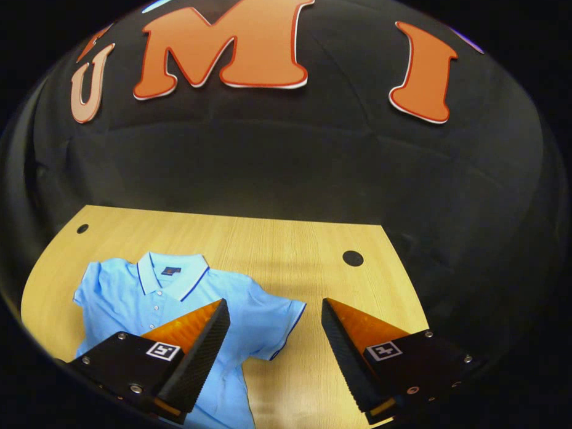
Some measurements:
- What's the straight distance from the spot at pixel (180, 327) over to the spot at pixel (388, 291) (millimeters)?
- Roughly 393 mm in a straight line.
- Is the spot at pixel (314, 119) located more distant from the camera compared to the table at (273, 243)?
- No
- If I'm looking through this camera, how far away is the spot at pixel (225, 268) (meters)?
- 0.369 m or so.
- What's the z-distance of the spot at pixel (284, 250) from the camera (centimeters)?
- 42.6 cm.
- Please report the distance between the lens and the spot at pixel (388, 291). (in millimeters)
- That's 344 mm.
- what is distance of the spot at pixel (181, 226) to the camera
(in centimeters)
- Estimated at 45.3 cm.
